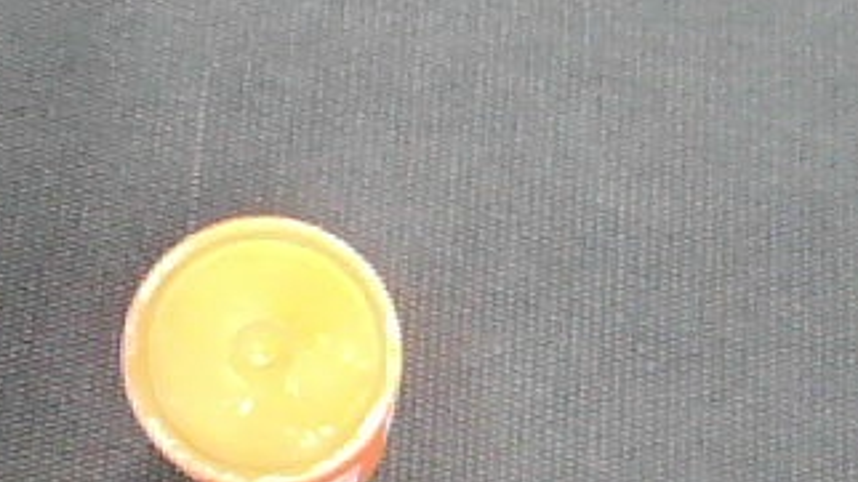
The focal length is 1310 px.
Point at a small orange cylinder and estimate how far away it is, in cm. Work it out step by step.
Pixel: (265, 339)
Endpoints: (123, 368), (401, 368)
Apparent size = 401 - 123 = 278 px
Real size ~ 4.6 cm
Distance = focal length * real size / apparent size = 1310 * 4.6 / 278 = 21.7 cm
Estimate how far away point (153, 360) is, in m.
0.220
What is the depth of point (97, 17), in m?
0.310
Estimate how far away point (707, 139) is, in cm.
29.8
